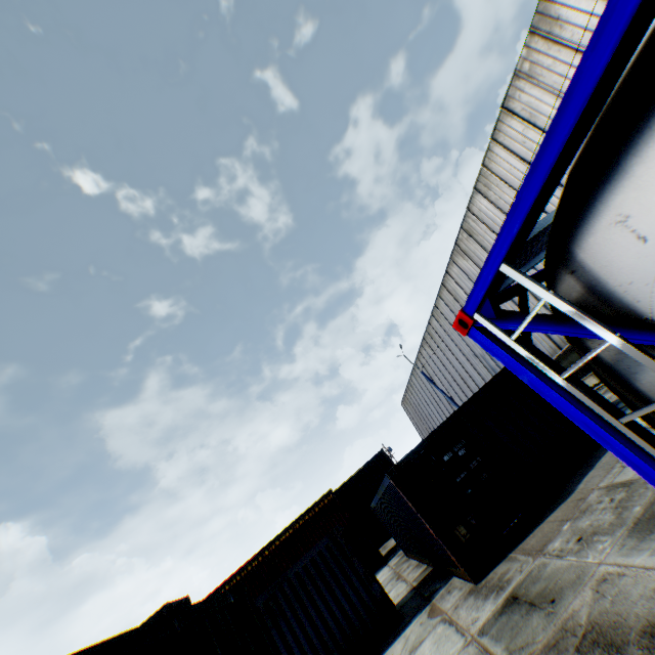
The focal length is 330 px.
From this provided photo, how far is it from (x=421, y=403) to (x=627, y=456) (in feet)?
141

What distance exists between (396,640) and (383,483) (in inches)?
147

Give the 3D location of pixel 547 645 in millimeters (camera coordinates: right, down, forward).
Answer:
(2833, 4101, 4227)

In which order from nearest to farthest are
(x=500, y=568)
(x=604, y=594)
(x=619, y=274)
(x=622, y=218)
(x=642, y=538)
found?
(x=622, y=218) → (x=619, y=274) → (x=604, y=594) → (x=642, y=538) → (x=500, y=568)

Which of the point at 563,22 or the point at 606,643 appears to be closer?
the point at 606,643

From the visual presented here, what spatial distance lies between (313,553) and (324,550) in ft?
1.21

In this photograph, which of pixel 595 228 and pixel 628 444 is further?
pixel 628 444

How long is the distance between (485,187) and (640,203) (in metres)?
20.3

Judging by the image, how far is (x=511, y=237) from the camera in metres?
1.76

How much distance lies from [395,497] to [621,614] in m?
6.99

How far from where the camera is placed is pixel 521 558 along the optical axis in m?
6.86

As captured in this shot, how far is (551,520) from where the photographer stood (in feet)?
23.8

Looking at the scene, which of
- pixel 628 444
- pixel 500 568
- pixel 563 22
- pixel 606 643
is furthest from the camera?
pixel 563 22

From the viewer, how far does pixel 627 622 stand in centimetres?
356

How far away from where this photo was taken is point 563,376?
1.98 metres

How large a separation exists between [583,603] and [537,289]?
16.9ft

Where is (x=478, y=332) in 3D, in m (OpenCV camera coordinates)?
(1.11, 0.03, 2.41)

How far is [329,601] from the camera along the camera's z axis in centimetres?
984

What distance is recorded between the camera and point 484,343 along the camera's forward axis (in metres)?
2.43

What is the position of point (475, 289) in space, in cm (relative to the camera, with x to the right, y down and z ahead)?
(99, -26, 220)

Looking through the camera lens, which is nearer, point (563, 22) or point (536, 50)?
point (563, 22)

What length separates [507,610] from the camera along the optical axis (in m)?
5.63

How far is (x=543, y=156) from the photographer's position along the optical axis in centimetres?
141
